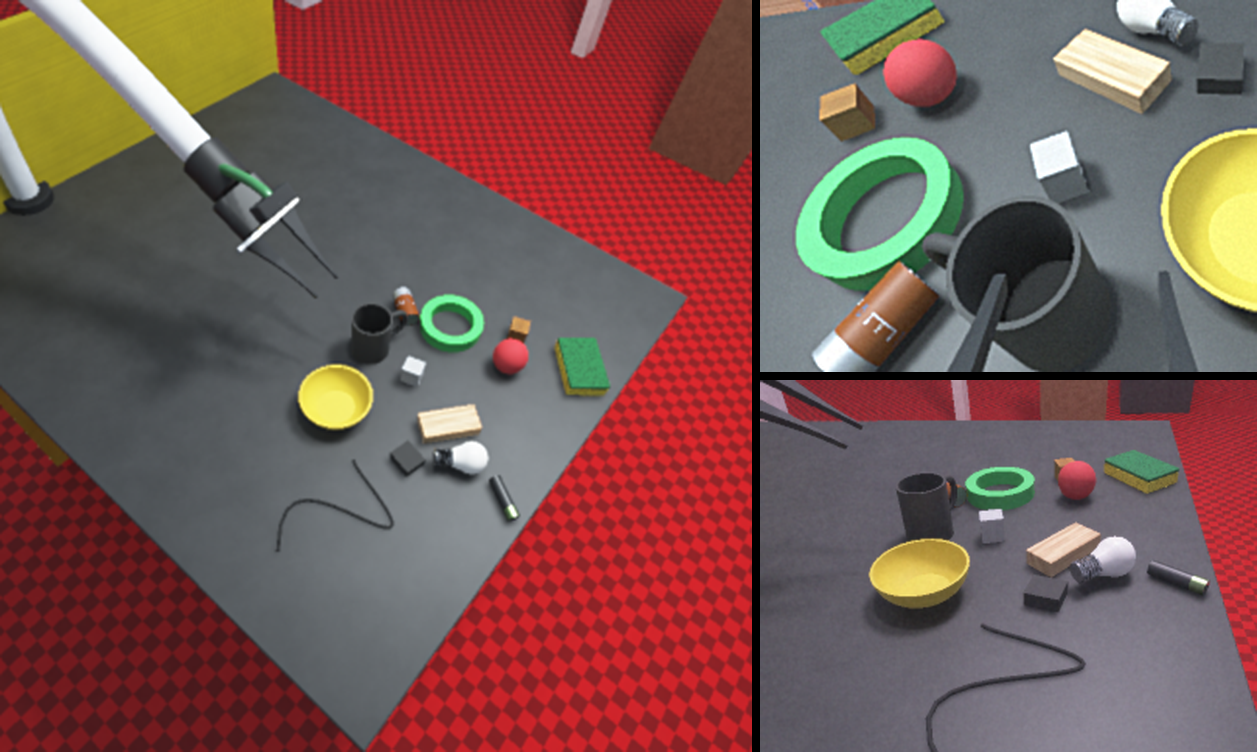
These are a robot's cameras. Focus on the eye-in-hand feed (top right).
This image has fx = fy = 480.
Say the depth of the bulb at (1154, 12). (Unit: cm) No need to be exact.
Looks like 36 cm.
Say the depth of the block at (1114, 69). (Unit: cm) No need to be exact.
Looks like 36 cm.
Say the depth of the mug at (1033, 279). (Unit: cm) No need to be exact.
Looks like 31 cm.
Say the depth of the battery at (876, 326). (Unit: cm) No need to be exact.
Looks like 31 cm.
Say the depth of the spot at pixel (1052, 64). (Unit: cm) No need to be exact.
Looks like 42 cm.
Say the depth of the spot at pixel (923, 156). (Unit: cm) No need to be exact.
Looks like 37 cm.
